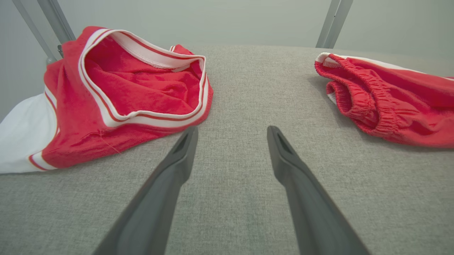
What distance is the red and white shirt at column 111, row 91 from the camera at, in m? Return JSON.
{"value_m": 0.167}
